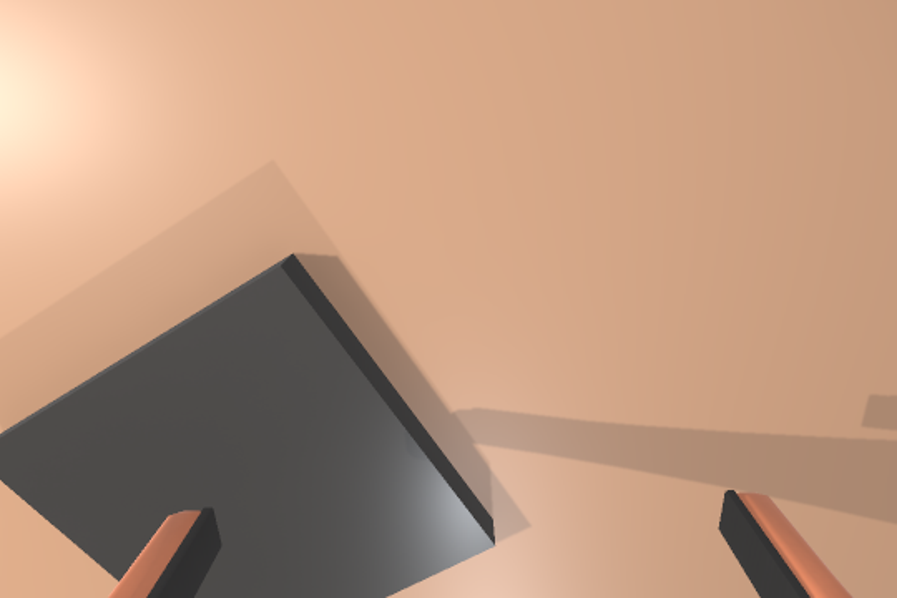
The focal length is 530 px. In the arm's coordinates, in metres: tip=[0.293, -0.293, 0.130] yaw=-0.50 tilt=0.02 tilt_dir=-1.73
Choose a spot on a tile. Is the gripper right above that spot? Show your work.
Tile: at (251, 450)
Where the gripper would land: (466, 391)
Offset right in the picture: about -0.050 m
Offset up in the picture: about -0.008 m
Picture right, in the arm's axes = (cos(yaw), sin(yaw)) = (cos(-0.50), sin(-0.50)) = (0.878, -0.479)
Picture up, in the arm's axes = (-sin(yaw), cos(yaw)) = (0.479, 0.878)
Move = offset right * picture right + offset up * picture up = -0.050 * (0.878, -0.479) + (-0.008) * (0.479, 0.878) = (-0.048, 0.017) m
Goal = tip + move = (0.293, -0.293) + (-0.048, 0.017) = (0.245, -0.276) m
Distance to move = sqrt((-0.048)^2 + 0.017^2) = 0.051 m
Lined up (within 0.02 m)? 0.051 >= 0.02, so no
